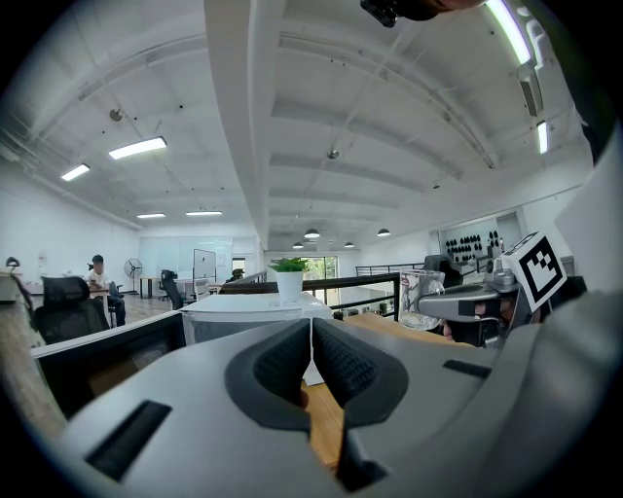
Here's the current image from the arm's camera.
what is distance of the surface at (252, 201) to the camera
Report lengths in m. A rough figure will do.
About 2.3 meters from the camera.
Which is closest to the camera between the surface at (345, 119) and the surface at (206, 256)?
The surface at (345, 119) is nearer the lens.
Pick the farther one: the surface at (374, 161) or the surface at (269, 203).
The surface at (269, 203) is further.
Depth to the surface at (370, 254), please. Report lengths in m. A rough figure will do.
Approximately 8.0 meters.
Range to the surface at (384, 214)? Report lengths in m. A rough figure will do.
That's 7.2 meters.
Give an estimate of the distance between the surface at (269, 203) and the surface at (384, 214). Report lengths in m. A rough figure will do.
About 5.7 meters, straight-line.
